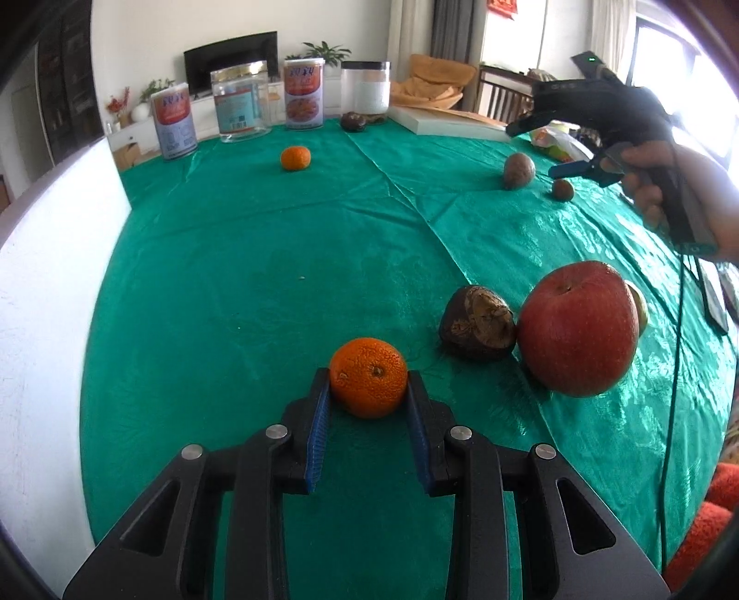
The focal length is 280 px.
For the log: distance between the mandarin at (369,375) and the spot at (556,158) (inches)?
22.6
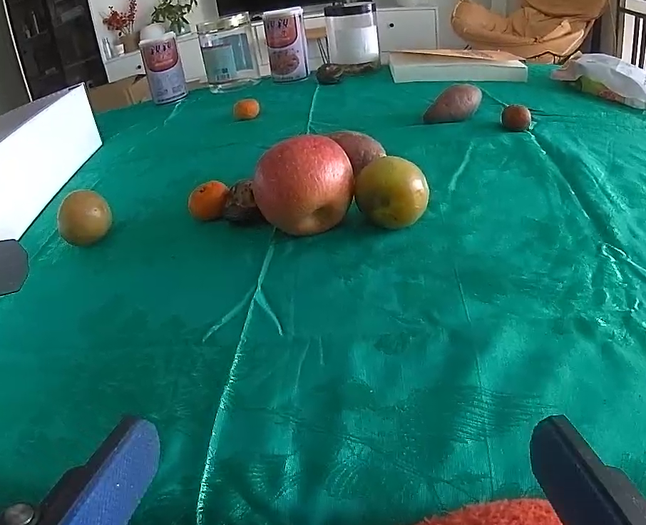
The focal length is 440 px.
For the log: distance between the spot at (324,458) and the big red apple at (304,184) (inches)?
6.4
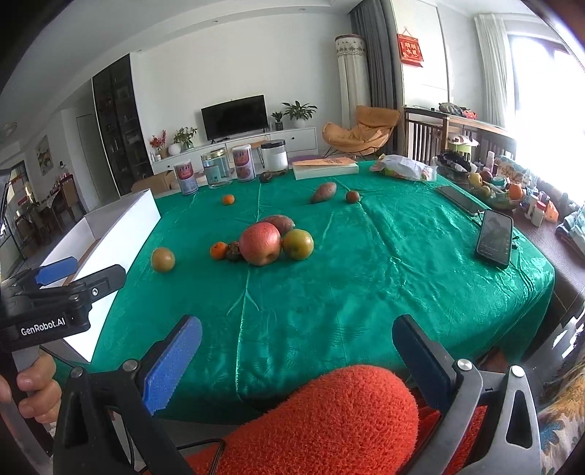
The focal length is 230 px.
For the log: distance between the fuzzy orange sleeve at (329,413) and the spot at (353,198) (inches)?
18.0
